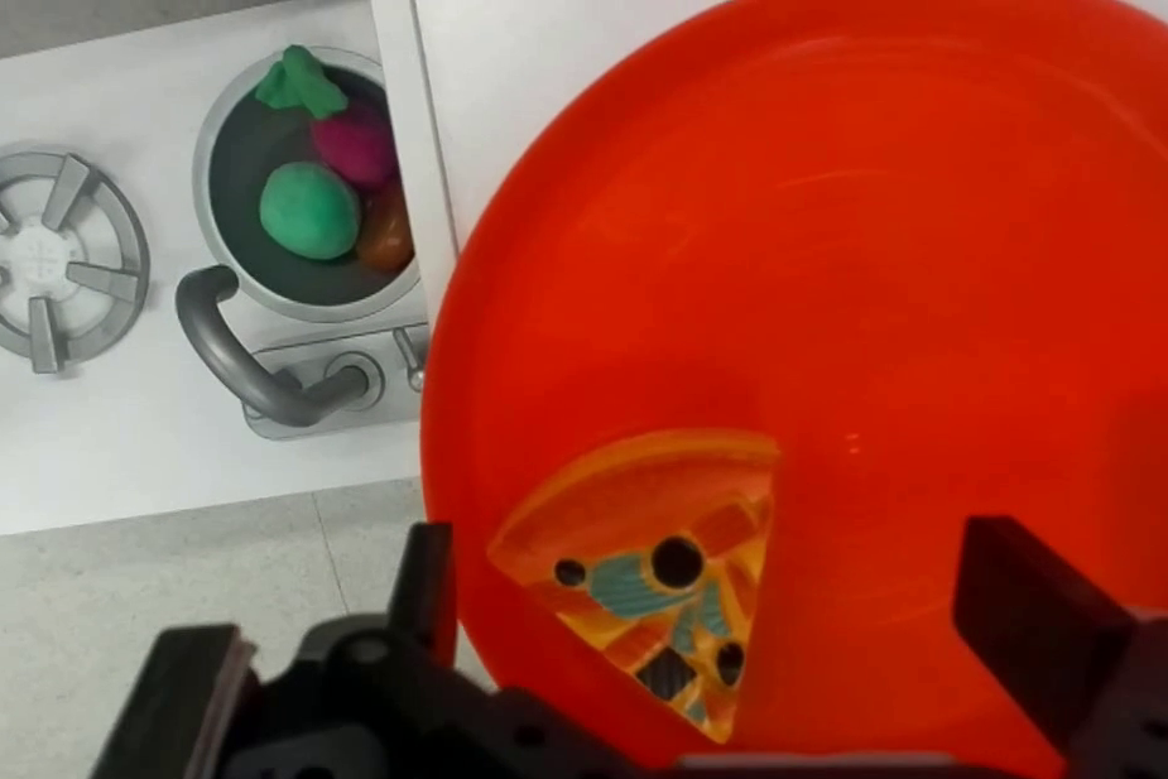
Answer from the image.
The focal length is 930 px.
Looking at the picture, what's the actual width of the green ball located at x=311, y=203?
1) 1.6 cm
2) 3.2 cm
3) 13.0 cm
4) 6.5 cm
4
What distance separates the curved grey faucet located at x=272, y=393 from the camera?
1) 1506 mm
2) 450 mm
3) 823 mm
2
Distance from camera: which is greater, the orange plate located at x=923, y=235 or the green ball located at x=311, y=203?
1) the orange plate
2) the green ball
2
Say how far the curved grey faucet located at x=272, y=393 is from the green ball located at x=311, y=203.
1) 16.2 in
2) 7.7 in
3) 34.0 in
2
